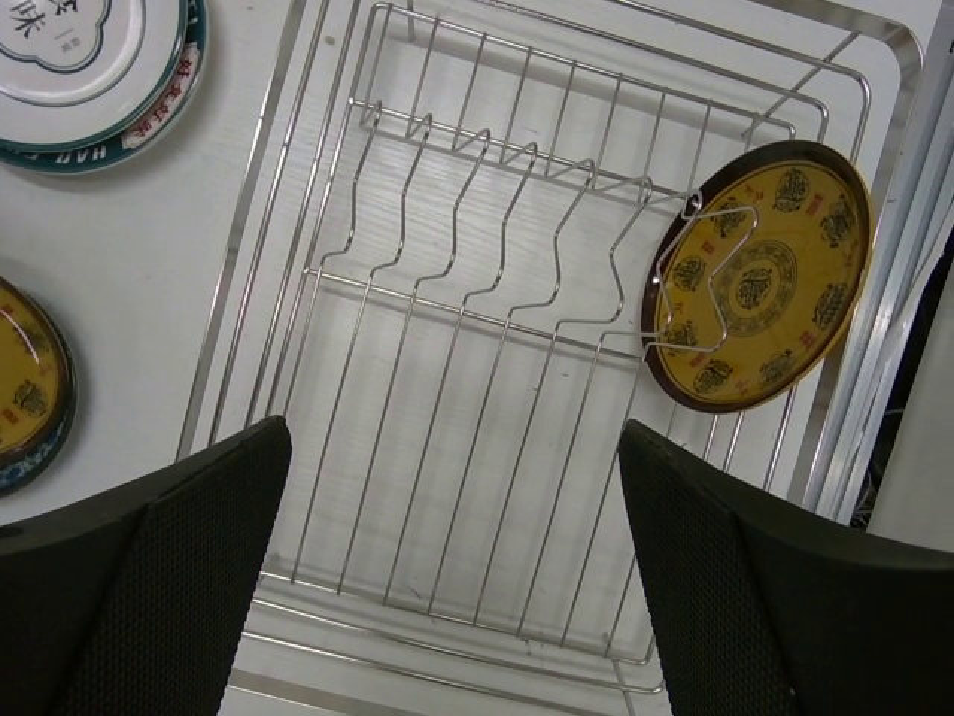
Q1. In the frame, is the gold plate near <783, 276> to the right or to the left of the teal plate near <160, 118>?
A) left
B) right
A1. B

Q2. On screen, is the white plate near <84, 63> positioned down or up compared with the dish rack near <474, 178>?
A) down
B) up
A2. B

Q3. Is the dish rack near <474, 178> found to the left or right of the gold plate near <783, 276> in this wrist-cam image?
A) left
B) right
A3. A

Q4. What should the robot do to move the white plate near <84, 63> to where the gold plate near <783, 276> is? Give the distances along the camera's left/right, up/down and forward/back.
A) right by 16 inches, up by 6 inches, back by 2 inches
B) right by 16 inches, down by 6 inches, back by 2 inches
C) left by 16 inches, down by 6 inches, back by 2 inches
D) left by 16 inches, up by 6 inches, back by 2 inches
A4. B

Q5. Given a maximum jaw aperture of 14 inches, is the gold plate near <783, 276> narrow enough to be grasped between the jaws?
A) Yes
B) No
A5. A

